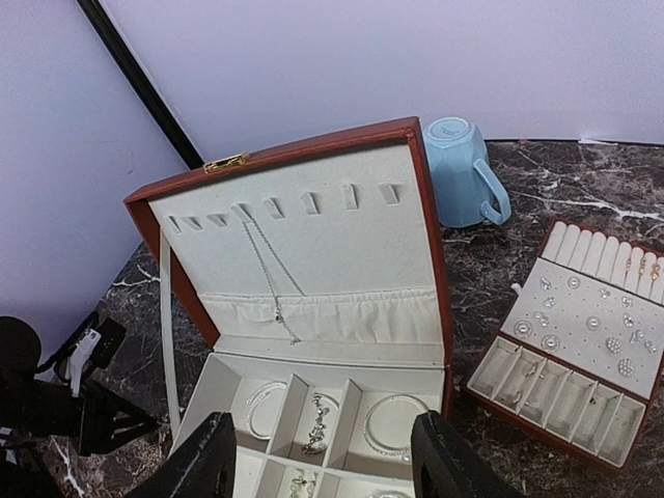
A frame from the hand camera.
Q1. From where the camera is, is the point at (51,465) the more distant one compared to the point at (234,146)? Answer yes or no.
A1. No.

Q2. Find the depth of the point at (284,323).
A2. 11 inches, roughly.

Q3. camera distance: the point at (180,123) less than the point at (494,138)? Answer yes or no.
A3. No.

